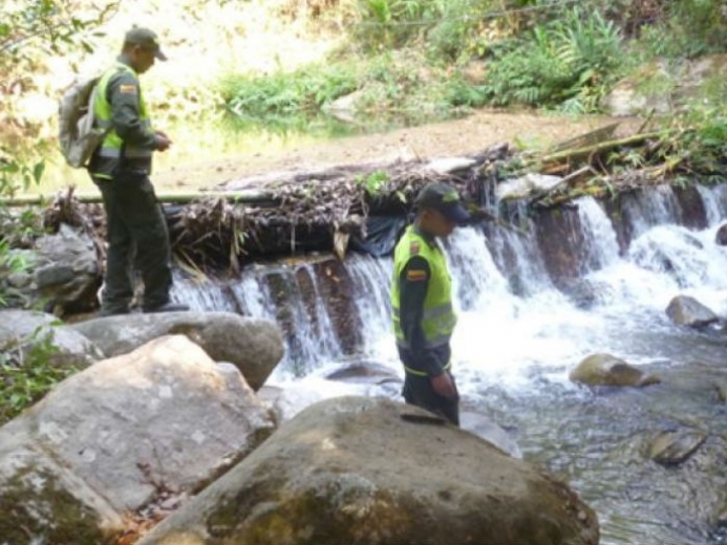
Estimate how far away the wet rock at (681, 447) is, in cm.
573.8
